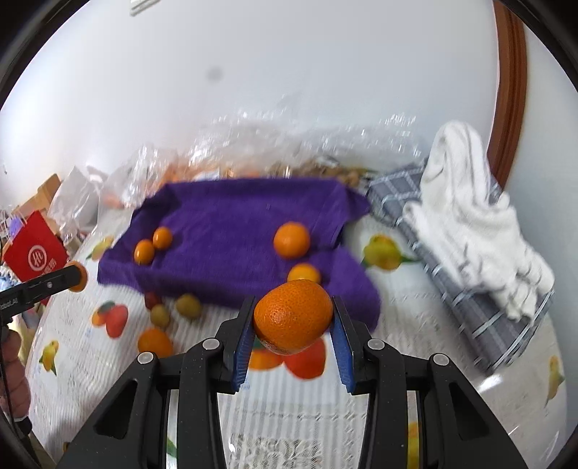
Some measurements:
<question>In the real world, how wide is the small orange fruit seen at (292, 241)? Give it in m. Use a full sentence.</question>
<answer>The small orange fruit seen at (292, 241) is roughly 0.042 m across.</answer>
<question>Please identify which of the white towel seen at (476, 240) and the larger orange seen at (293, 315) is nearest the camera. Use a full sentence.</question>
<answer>For the white towel seen at (476, 240) versus the larger orange seen at (293, 315), closer to the camera is the larger orange.</answer>
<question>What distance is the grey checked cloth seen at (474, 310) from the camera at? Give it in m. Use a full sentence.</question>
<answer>The grey checked cloth seen at (474, 310) is at a depth of 0.167 m.</answer>
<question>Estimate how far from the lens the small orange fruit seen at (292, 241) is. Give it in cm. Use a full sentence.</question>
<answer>The range from the camera to the small orange fruit seen at (292, 241) is 24.7 cm.</answer>
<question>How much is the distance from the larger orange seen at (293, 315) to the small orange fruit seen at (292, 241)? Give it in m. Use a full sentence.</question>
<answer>The estimated distance from the small orange fruit seen at (292, 241) to the larger orange seen at (293, 315) is 0.159 m.</answer>
